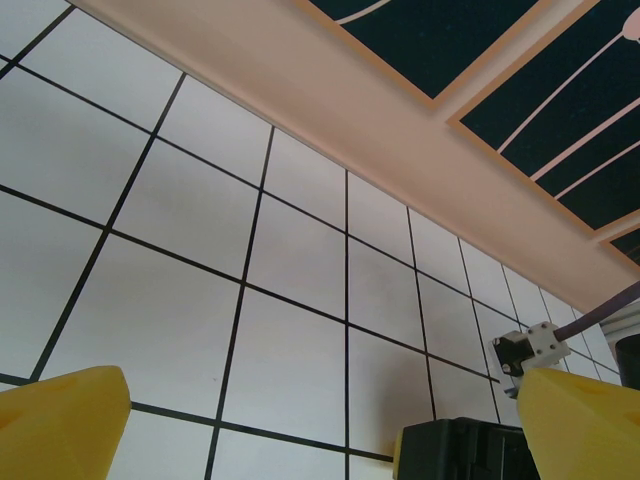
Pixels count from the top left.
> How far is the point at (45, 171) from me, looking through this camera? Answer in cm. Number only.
25.1
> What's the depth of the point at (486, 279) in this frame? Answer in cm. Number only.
53.9
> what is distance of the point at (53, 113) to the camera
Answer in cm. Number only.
27.5
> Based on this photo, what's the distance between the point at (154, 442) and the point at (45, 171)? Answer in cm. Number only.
18.0
